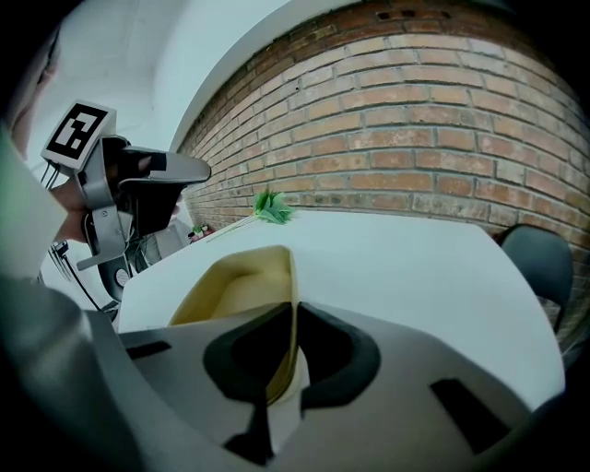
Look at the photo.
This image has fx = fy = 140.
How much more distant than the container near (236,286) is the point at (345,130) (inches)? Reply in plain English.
by 5.8 in
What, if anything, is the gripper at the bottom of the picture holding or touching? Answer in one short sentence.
It is gripping the edge of a yellow container.
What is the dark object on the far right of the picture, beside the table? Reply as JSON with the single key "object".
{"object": "chair"}
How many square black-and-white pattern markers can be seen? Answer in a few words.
Just one
